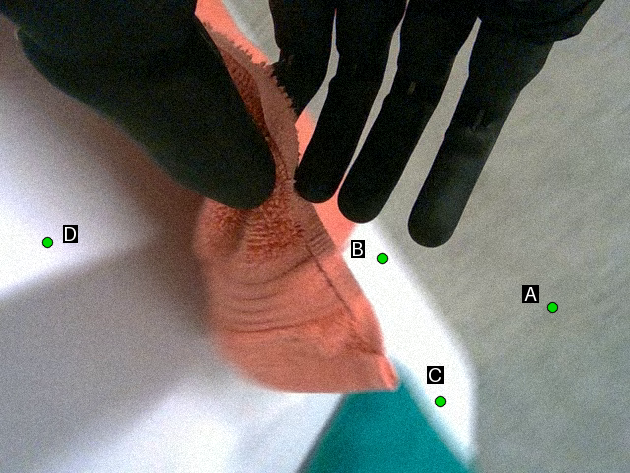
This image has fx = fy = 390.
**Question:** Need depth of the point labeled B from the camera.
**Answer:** 56.7 cm

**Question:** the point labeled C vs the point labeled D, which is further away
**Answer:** the point labeled C

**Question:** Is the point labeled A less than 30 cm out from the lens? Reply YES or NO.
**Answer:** NO

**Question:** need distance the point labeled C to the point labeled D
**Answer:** 45.8 cm

